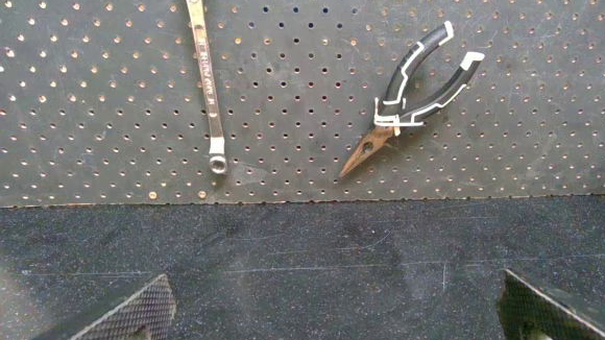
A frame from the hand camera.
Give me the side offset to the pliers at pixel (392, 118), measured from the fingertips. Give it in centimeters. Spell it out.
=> Right four centimetres
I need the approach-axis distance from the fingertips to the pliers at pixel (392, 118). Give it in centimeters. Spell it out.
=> Twenty-three centimetres
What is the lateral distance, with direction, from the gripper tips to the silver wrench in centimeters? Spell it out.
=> Left twelve centimetres
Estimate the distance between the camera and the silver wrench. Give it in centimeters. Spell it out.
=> Thirty-two centimetres
